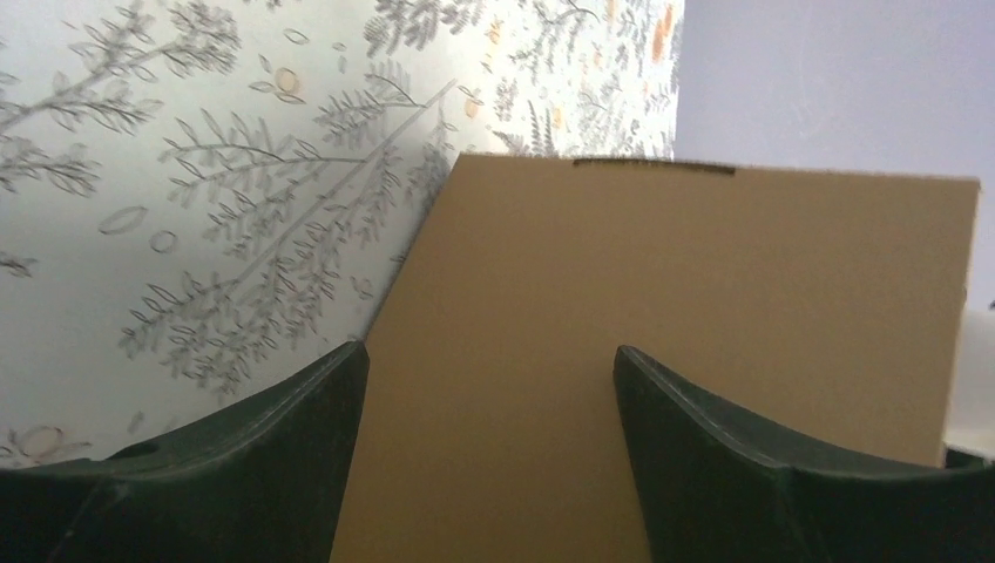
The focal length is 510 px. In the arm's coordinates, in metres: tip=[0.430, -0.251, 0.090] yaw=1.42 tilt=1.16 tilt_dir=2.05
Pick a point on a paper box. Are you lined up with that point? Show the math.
Paper box: pixel (776, 276)
Where the gripper would land if lowered vertically: (307, 307)
Gap right in the image ≈ 0.036 m
Gap up in the image ≈ 0.024 m
Image right, in the arm's axes = (cos(yaw), sin(yaw)) = (cos(1.42), sin(1.42)) = (0.150, 0.989)
Image up, in the arm's axes = (-sin(yaw), cos(yaw)) = (-0.989, 0.150)
Move = gap right * image right + gap up * image up = 0.036 * (0.150, 0.989) + 0.024 * (-0.989, 0.150) = (-0.018, 0.039) m
Goal = tip + move = (0.430, -0.251) + (-0.018, 0.039) = (0.412, -0.212) m
Length of the move = sqrt((-0.018)^2 + 0.039^2) = 0.043 m
Lined up (within 0.02 m)? 0.043 >= 0.02, so no
